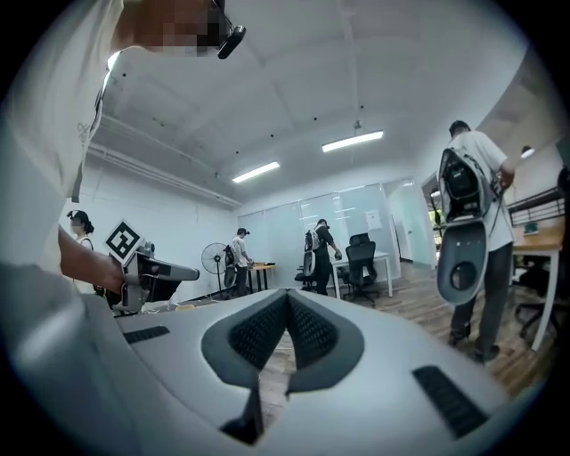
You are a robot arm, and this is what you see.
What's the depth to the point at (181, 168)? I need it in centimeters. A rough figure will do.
264

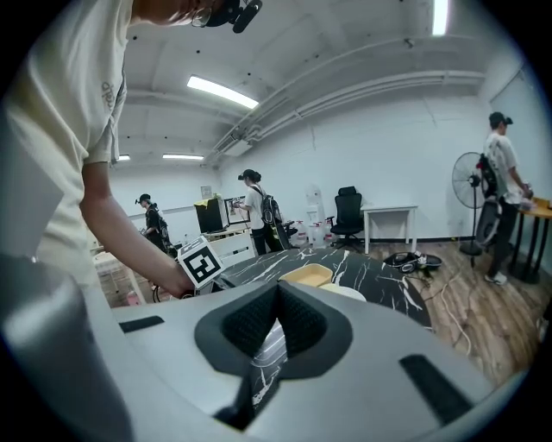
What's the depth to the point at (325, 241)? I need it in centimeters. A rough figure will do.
239

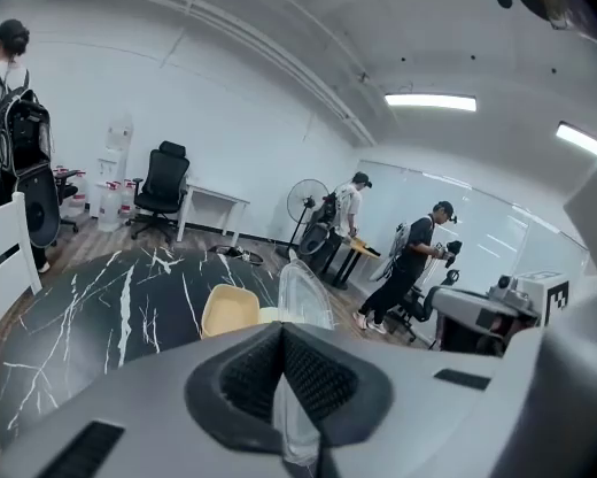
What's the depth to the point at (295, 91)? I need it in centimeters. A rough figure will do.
232

